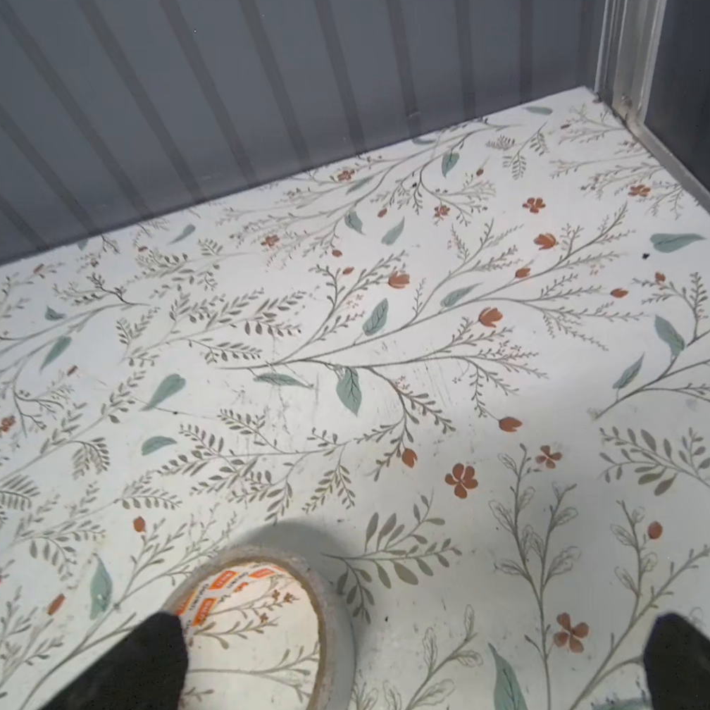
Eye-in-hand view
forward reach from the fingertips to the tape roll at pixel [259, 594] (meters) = 0.099
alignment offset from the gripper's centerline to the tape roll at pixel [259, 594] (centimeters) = left 7.4 / down 10.9
